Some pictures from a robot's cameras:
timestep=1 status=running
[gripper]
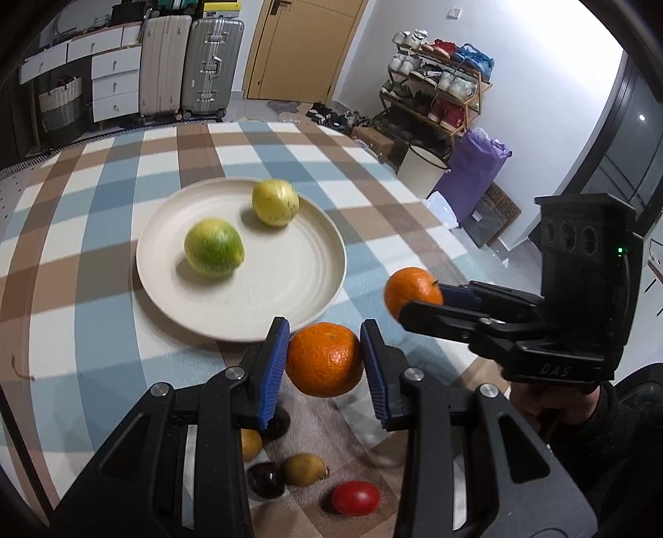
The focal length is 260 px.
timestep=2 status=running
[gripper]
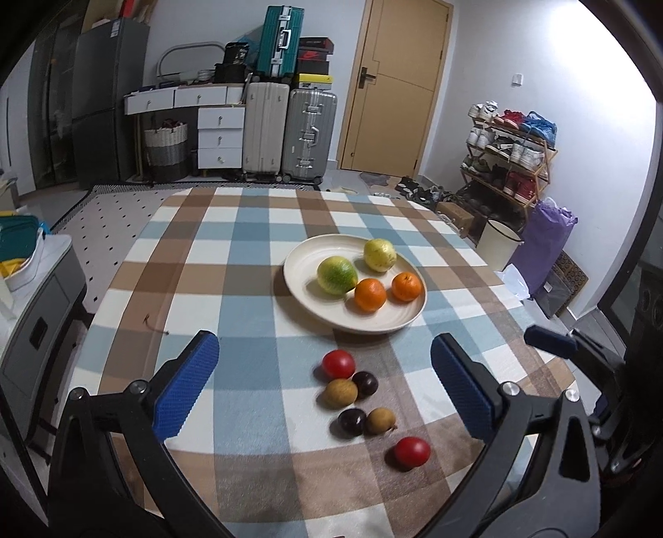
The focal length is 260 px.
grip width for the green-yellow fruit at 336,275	5.0 centimeters
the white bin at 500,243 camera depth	115.4 centimeters
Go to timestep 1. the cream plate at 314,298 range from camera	22.5 centimeters
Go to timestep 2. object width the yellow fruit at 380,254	4.8 centimeters
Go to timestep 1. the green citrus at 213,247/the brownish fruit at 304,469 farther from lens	the green citrus
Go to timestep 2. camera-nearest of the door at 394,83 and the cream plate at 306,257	the cream plate
